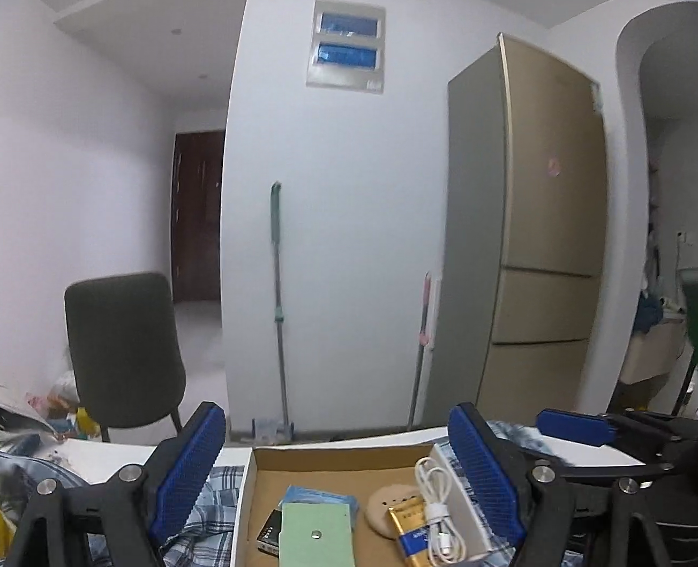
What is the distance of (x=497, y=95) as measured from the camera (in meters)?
0.89

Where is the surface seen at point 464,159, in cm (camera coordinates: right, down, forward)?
(45.9, -50.1, 119.0)

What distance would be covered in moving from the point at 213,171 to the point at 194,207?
0.49 meters

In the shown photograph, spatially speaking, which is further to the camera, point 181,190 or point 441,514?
point 181,190

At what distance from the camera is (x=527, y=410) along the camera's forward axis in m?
1.08

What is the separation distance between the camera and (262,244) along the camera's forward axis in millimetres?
1311

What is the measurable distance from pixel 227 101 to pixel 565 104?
140.43 inches

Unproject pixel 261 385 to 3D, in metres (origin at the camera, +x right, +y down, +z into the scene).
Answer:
(-0.403, 0.463, 1.420)

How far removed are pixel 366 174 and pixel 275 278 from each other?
57.2 centimetres

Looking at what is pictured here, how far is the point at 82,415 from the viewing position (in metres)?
1.20

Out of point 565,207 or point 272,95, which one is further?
point 272,95

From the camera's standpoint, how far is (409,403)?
5.098ft

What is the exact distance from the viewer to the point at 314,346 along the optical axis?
142.2 centimetres

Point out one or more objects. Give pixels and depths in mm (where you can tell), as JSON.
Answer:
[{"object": "green pouch", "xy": [317, 541], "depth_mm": 239}, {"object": "gold pack", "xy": [409, 535], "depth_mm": 248}, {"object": "shallow cardboard box", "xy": [246, 496], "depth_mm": 289}, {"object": "blue cloth", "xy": [319, 496], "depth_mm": 292}, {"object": "fridge", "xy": [536, 255], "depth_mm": 954}, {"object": "coiled white cable", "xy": [436, 511]}]

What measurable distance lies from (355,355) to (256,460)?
3.676 ft

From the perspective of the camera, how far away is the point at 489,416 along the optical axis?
1.06 metres

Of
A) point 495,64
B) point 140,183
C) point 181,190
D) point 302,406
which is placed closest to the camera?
point 495,64

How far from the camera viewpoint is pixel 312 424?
1496mm
